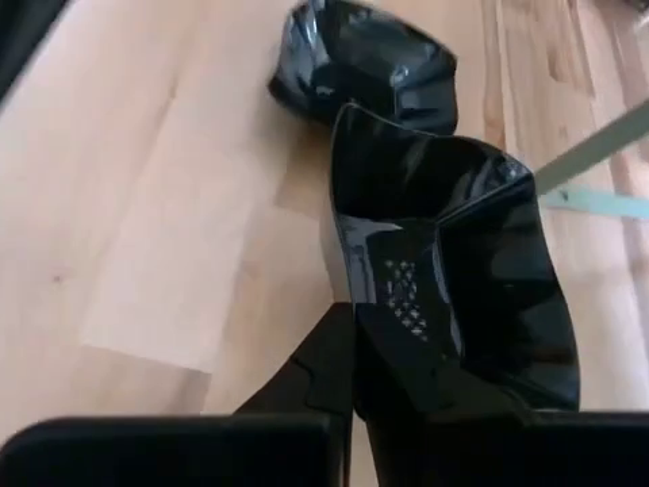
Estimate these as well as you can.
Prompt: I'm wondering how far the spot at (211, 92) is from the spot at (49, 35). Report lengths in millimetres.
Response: In the real scene, the spot at (49, 35) and the spot at (211, 92) are separated by 64 millimetres, point to point.

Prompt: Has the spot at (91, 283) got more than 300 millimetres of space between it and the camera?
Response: No.

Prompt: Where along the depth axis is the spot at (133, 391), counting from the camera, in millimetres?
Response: As far as I can tell, the spot at (133, 391) is 134 millimetres from the camera.

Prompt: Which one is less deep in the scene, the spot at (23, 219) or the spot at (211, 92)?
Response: Checking the spot at (23, 219) against the spot at (211, 92), the one with less depth is the spot at (23, 219).

